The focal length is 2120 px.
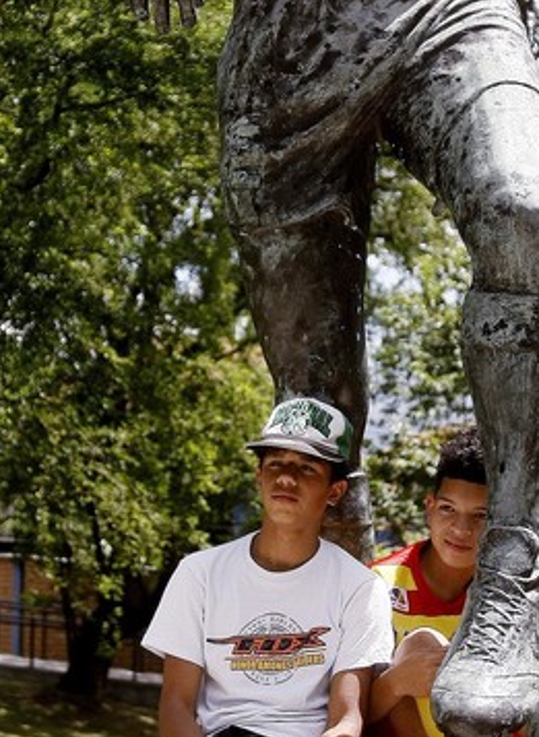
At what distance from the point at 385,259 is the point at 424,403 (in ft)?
7.22

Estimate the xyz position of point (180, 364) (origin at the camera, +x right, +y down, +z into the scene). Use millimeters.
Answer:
(-1072, -53, 25745)

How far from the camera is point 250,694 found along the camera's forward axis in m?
3.86

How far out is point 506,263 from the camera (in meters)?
3.91

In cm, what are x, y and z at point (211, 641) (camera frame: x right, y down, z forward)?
(-10, 49, 387)

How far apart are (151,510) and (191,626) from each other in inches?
788

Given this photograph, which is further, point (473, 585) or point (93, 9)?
point (93, 9)

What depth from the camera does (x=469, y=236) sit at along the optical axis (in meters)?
4.00

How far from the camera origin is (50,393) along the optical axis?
23.3 meters

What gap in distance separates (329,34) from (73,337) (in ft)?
59.5

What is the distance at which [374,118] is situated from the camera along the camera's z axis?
4.42 meters

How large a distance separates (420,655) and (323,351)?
37.2 inches

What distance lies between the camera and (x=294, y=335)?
4.61m

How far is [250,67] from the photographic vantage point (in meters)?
4.51

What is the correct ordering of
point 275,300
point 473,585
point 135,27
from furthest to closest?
1. point 135,27
2. point 275,300
3. point 473,585

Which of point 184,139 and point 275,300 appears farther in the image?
point 184,139

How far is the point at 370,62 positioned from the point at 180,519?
21202 millimetres

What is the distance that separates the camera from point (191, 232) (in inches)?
997

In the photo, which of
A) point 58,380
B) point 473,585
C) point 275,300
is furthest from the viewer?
point 58,380

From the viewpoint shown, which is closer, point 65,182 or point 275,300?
point 275,300

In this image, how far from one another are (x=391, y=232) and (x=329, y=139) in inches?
735

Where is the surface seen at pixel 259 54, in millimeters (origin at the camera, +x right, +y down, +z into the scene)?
(-23, -667, 4486)

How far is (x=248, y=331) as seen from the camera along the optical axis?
29650 mm
